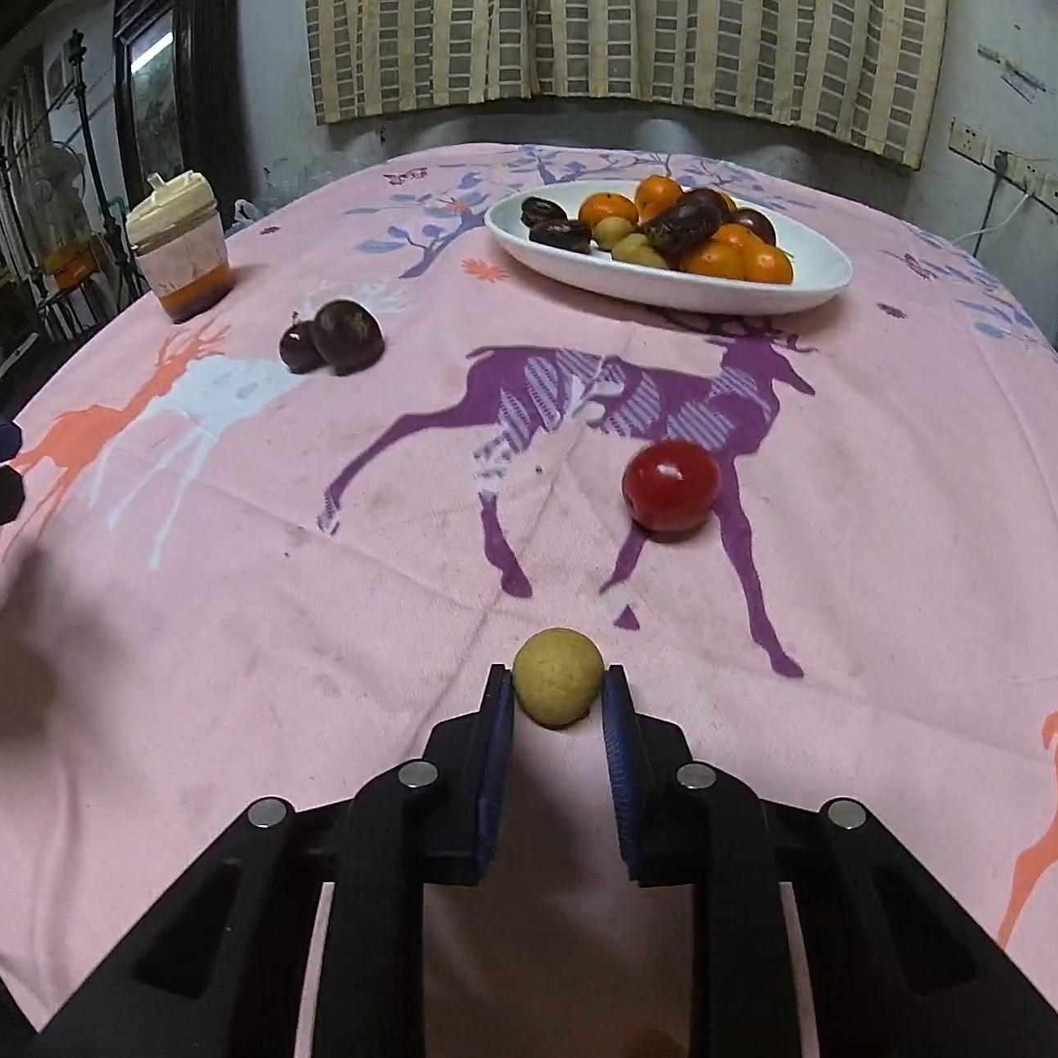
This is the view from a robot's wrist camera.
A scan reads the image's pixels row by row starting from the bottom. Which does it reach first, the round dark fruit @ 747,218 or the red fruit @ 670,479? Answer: the red fruit
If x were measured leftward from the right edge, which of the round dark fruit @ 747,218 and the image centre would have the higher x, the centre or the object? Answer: the centre
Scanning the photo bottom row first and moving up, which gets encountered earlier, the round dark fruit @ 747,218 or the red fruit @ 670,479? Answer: the red fruit
